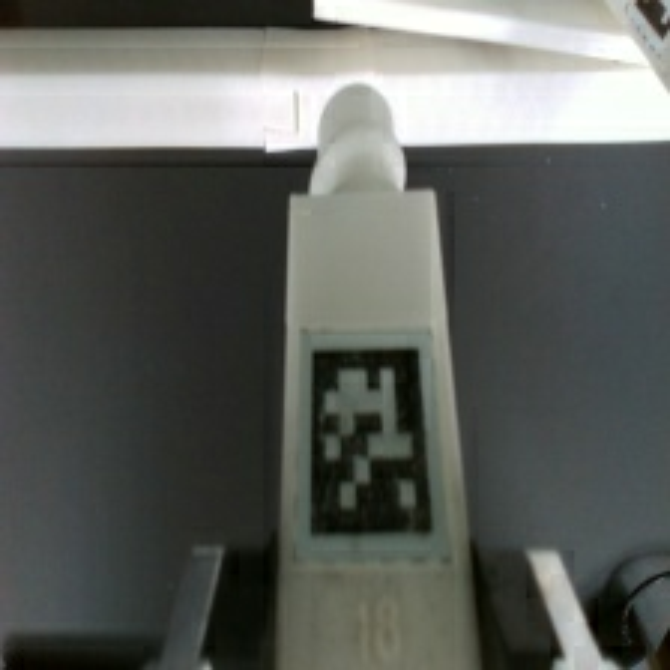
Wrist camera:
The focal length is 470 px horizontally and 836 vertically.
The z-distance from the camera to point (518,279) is 29 cm.
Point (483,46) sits 21 cm from the camera.
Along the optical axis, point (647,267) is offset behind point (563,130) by 7 cm.
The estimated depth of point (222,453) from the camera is 34 cm.
